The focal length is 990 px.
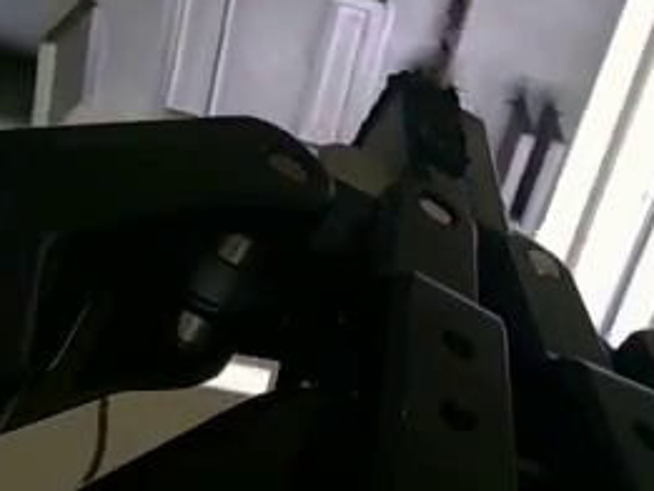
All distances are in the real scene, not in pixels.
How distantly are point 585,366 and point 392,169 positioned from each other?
0.047m

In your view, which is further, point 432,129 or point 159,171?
point 432,129

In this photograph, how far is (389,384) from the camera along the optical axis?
8.3 centimetres

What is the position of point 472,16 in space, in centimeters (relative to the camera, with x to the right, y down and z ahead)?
(4.5, -7.1, 30.2)

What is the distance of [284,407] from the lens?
0.289 ft

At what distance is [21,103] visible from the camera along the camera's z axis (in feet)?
0.992

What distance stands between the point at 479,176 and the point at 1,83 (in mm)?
210

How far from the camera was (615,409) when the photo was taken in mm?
93

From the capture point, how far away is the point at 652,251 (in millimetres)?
350

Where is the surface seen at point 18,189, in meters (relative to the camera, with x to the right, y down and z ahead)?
(-0.027, -0.005, 0.089)

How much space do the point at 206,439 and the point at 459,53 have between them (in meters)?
0.244

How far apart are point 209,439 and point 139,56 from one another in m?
0.251

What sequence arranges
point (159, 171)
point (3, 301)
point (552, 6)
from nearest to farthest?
point (3, 301)
point (159, 171)
point (552, 6)

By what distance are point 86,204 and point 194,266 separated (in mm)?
16

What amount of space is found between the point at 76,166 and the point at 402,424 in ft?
0.131

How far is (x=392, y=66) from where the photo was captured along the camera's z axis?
1.024 feet

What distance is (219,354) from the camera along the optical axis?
4.26 inches

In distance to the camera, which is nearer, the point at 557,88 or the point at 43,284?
the point at 43,284

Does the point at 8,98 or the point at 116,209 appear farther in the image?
the point at 8,98

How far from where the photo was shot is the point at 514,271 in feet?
0.385

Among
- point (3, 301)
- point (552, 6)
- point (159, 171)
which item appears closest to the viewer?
point (3, 301)

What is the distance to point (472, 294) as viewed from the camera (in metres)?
0.105

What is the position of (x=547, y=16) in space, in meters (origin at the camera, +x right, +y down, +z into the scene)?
(0.068, -0.071, 0.300)
